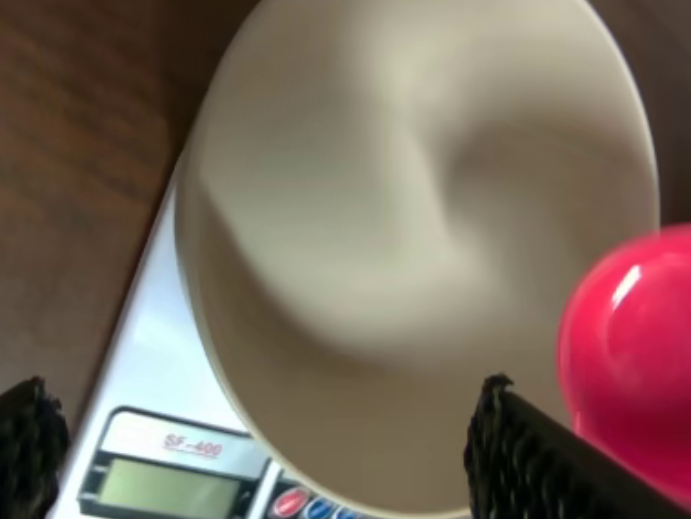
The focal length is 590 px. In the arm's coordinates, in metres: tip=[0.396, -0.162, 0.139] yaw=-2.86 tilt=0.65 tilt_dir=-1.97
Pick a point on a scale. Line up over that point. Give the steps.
Scale: at (171, 478)
Spot straight below the gripper: (114, 321)
Offset right in the image ≈ 0.022 m
Offset up in the image ≈ -0.058 m
Image right, in the arm's axes = (cos(yaw), sin(yaw)) = (cos(-2.86), sin(-2.86)) = (-0.961, -0.278)
Image up, in the arm's axes = (-sin(yaw), cos(yaw)) = (0.278, -0.961)
Move = offset right * image right + offset up * image up = 0.022 * (-0.961, -0.278) + (-0.058) * (0.278, -0.961) = (-0.037, 0.050) m
New position = tip + move = (0.396, -0.162) + (-0.037, 0.050) = (0.359, -0.112) m
Length of the move = sqrt((-0.037)^2 + 0.050^2) = 0.062 m
Already lined up (within 0.02 m)? 0.062 >= 0.02, so no
